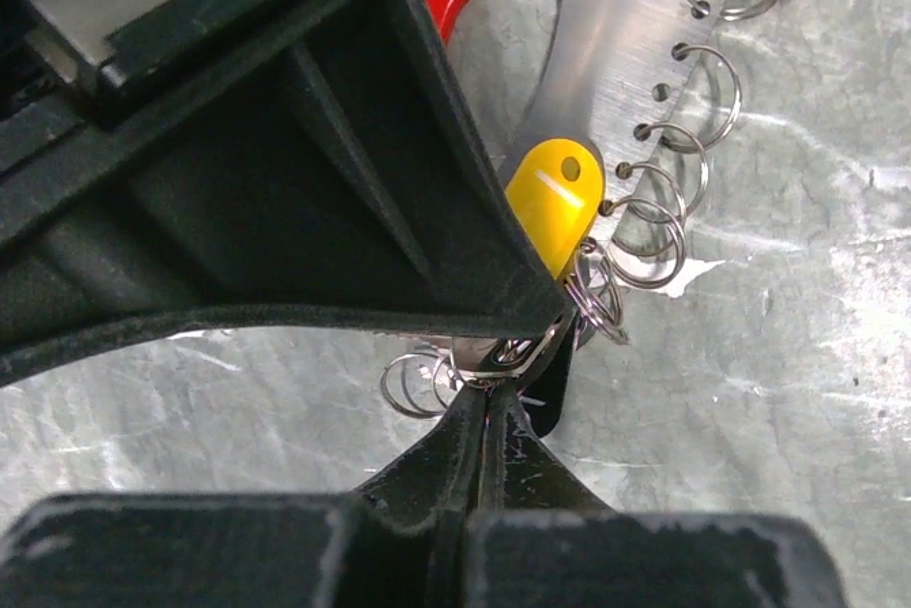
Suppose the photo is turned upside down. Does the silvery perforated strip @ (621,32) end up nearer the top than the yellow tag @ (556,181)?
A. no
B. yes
A
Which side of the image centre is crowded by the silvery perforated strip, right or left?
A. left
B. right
B
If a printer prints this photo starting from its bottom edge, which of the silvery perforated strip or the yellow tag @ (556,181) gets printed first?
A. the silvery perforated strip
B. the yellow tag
B
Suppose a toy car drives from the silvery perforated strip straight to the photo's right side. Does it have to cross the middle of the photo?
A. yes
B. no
B
